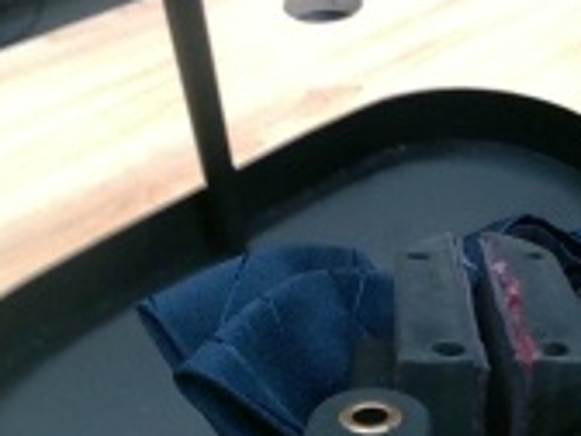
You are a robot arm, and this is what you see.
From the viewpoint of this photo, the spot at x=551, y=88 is 39.1cm away.
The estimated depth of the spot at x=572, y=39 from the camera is 42.4cm.
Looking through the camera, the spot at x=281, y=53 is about 44.0cm away.
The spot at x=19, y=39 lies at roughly 180.0cm from the camera.
